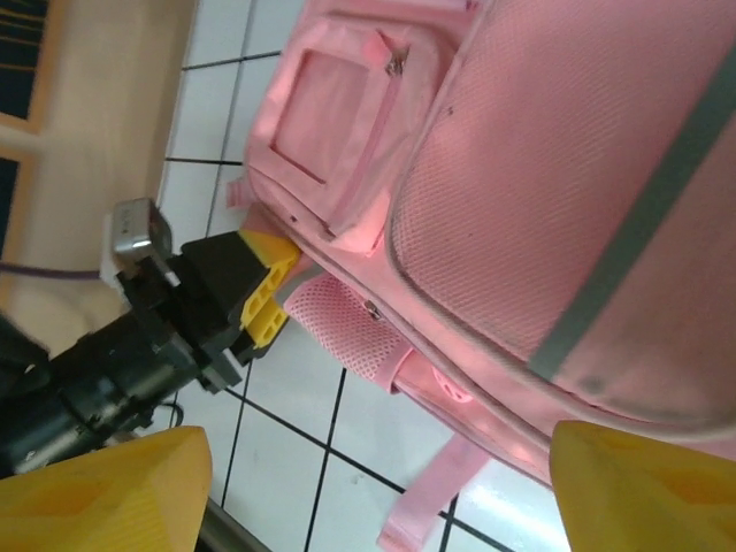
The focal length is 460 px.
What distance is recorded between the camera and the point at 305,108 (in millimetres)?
287

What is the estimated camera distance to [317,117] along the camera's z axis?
275mm

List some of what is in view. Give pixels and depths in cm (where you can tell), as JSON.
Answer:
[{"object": "backpack", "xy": [552, 196]}, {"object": "loose strap", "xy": [432, 506], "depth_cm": 27.2}]

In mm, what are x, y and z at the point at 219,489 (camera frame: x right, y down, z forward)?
(-130, 182, 394)

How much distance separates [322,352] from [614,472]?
27.8 centimetres

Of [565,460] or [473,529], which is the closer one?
[565,460]

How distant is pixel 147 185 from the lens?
523 mm

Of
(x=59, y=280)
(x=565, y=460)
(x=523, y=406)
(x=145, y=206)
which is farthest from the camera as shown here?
(x=59, y=280)

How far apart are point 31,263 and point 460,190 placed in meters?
0.51

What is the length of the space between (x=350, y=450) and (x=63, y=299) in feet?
1.31

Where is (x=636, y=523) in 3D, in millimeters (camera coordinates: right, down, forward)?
(38, 35, 64)

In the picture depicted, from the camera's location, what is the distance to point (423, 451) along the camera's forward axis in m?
0.28

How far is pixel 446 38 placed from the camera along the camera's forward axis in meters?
0.20

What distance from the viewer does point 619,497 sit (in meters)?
0.07

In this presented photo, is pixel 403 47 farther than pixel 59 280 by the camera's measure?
No

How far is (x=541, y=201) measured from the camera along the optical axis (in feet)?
0.48

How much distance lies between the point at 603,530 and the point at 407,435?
22.3 cm

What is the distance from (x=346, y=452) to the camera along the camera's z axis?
315 millimetres
